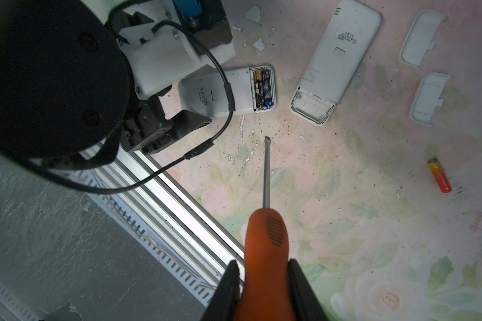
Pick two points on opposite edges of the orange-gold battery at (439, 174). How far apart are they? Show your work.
Actual size: about 4.5 cm
Opposite edges: (432, 159), (448, 192)
Size in the image = sqrt((448 - 432)^2 + (192 - 159)^2) = 37 px
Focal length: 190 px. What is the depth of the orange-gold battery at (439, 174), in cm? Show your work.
Depth = focal length * actual size / size in the image = 190 * 4.5 / 37 = 23.1 cm
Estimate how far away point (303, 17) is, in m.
0.24
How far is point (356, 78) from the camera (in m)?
0.24
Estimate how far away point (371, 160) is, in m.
0.26
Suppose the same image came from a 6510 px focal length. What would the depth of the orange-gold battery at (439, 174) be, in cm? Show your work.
Depth = focal length * actual size / size in the image = 6510 * 4.5 / 37 = 791.8 cm
